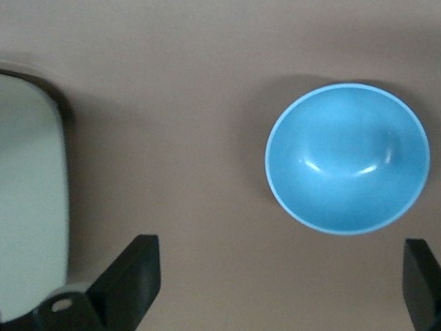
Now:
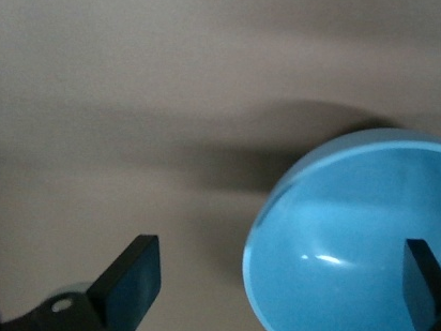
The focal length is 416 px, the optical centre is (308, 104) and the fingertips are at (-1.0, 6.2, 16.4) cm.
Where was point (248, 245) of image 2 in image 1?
[267, 145]
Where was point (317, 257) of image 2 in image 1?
[308, 164]
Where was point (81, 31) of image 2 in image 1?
[174, 38]
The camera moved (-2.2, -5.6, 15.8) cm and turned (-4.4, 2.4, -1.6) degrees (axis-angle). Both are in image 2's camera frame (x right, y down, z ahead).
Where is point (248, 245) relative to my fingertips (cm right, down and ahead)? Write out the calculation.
Same point in image 1: (267, 145)
Lens distortion: small
With the camera's turn undone = (267, 145) rotated by (4.4, -2.4, 1.6) degrees = (249, 112)
Disparity in y = 112 - 245 = -133 px
Pixels from centre = 112 - 104 = 8 px
Depth = (focal length * move down - pixels from centre * move ahead) / disparity = (416 * (-5.6) - 8 * 15.8) / (-133) = (-2329.6 - 126.4) / (-133) = -2456 / (-133) = 18.5 cm
Right of the camera = (x - centre x) * depth / focal length = (248 - 308) * 18.5 / 416 = -2.7 cm
Down from the camera = (y - centre y) * depth / focal length = (245 - 104) * 18.5 / 416 = 6.3 cm
Offset = (right, down, depth) - fingertips = (-2.7, 6.3, 18.5) - (-1.0, 6.2, 16.4) = (-1.7, 0.1, 2.1) cm
Would the fingertips close on that exact spot? no
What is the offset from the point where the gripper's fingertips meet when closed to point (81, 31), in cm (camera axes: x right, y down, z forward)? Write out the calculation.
Same point in image 1: (174, 38)
Lens distortion: small
With the camera's turn undone = (174, 38) rotated by (4.4, -2.4, 1.6) degrees = (155, -1)
Disparity in x = 155 - 81 = 74 px
Pixels from centre = 155 - 308 = -153 px
Depth = (focal length * move right - pixels from centre * move ahead) / disparity = (416 * (-2.2) - (-153) * 15.8) / 74 = (-915.2 - (-2417.4)) / 74 = 1502.2 / 74 = 20.3 cm
Right of the camera = (x - centre x) * depth / focal length = (81 - 308) * 20.3 / 416 = -11.1 cm
Down from the camera = (y - centre y) * depth / focal length = (31 - 104) * 20.3 / 416 = -3.6 cm
Offset = (right, down, depth) - fingertips = (-11.1, -3.6, 20.3) - (-1.0, 6.2, 16.4) = (-10.1, -9.8, 3.9) cm
Would the fingertips close on that exact spot? no
